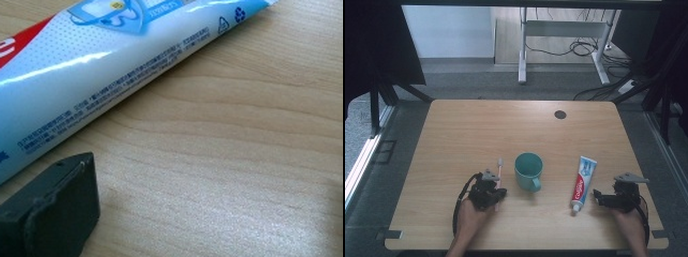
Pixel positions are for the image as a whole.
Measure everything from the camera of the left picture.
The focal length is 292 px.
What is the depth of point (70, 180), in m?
0.069
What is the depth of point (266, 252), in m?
0.096
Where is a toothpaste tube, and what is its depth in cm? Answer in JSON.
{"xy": [51, 62], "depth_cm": 9.6}
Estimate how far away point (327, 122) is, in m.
0.118
